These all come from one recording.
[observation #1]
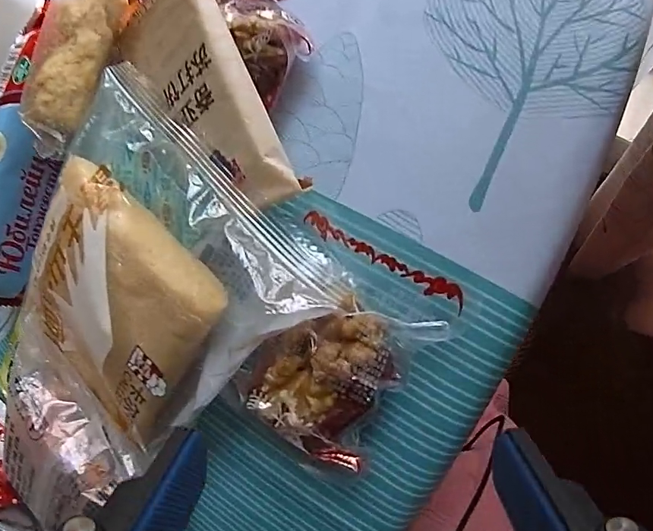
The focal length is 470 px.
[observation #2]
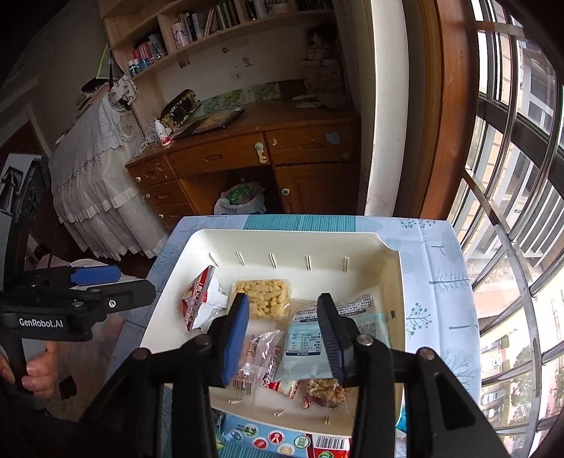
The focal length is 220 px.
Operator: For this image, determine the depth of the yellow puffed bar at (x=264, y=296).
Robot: I'd say 303 mm.
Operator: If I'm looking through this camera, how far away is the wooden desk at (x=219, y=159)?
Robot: Somewhere near 828 mm.
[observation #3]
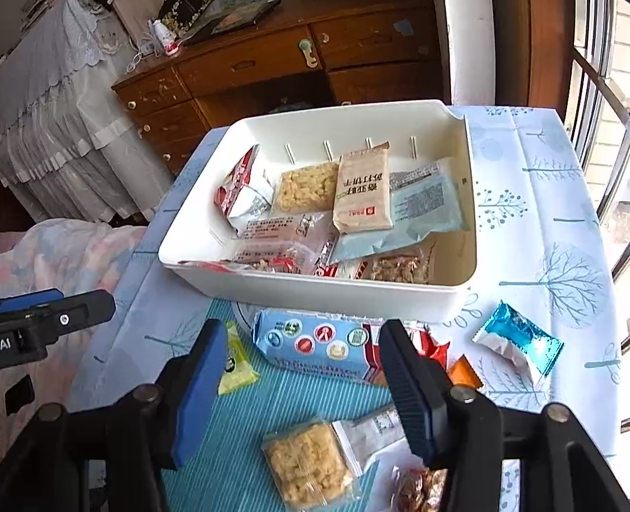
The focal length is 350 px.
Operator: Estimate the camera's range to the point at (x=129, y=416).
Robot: Its depth is about 71 mm.
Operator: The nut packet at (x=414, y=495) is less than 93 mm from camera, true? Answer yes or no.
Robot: no
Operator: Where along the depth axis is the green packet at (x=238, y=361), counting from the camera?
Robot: Depth: 326 mm.
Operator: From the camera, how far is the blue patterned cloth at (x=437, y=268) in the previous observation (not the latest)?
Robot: 298 mm from the camera.
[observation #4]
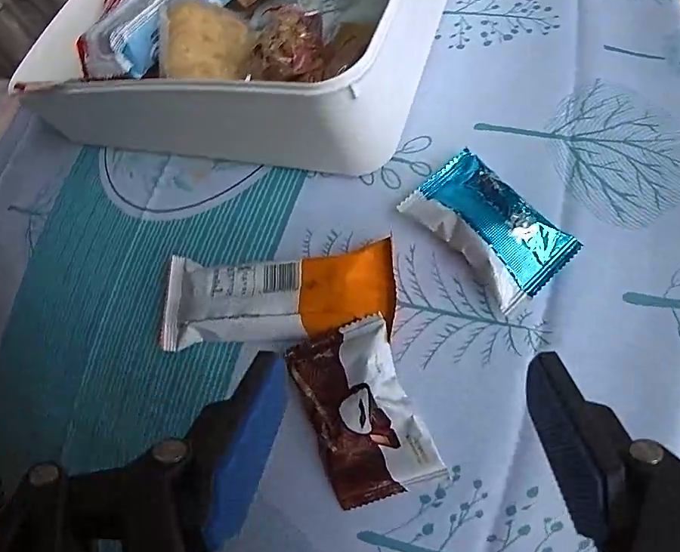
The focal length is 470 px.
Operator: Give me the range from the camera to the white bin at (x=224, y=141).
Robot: The white bin at (x=224, y=141) sits about 248 mm away.
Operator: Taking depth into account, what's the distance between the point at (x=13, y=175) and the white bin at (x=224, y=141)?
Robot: That's roughly 298 mm.
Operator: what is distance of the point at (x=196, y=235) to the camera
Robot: 272 mm or so.
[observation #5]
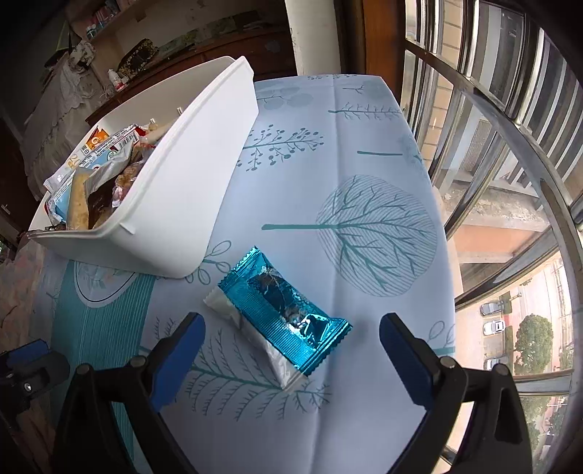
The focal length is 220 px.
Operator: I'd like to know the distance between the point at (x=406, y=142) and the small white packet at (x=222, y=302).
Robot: 214 mm or so.
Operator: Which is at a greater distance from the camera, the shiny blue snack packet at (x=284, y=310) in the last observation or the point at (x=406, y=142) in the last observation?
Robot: the point at (x=406, y=142) in the last observation
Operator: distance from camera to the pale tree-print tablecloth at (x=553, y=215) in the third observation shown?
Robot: Maybe 321 mm.
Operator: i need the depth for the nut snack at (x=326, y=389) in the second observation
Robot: Roughly 203 mm from the viewpoint.
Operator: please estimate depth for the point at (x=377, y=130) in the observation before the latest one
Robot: Close to 211 mm.
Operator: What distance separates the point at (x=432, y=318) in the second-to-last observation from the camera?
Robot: It's 215 mm away.
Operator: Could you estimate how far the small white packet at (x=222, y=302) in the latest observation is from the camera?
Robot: Depth: 126 mm.
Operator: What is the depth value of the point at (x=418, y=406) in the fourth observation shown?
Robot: The depth is 203 mm.
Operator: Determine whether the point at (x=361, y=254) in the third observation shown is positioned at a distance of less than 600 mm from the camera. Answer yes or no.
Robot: yes
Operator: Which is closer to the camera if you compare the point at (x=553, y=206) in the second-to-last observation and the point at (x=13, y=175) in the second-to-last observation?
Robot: The point at (x=553, y=206) in the second-to-last observation.
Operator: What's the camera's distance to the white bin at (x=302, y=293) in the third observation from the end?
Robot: Roughly 302 mm.
